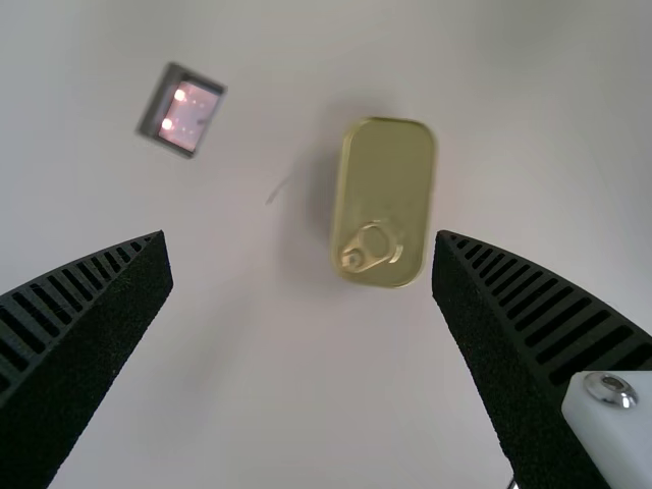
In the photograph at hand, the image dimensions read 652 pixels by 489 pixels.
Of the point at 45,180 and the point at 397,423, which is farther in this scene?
the point at 45,180

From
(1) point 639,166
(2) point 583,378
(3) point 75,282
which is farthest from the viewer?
(1) point 639,166

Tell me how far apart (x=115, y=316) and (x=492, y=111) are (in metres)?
0.26

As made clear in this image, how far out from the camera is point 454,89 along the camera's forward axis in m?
0.28

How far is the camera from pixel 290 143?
0.29 metres

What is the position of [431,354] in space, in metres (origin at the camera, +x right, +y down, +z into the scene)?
(0.073, 0.081, 0.277)

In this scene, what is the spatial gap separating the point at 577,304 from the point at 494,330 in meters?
0.02

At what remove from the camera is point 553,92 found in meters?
0.27

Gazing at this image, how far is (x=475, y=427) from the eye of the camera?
27.4 cm

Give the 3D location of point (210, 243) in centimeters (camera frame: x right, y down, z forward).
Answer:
(-8.5, 0.4, 29.1)

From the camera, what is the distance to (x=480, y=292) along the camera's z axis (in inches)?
3.79

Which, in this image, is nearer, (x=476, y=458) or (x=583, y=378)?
(x=583, y=378)

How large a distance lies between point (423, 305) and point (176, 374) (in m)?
0.19

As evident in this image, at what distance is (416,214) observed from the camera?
230 millimetres

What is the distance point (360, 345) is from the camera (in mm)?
281

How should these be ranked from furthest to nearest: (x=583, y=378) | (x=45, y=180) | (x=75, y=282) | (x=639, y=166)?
1. (x=45, y=180)
2. (x=639, y=166)
3. (x=75, y=282)
4. (x=583, y=378)

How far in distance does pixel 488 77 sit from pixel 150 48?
24.8cm

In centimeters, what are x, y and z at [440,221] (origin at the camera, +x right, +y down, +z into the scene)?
(7.9, -1.2, 27.6)

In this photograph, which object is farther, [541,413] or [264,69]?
[264,69]

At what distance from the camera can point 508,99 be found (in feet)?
0.89

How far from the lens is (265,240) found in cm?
28.7

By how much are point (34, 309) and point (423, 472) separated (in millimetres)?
276

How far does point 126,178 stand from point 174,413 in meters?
0.18
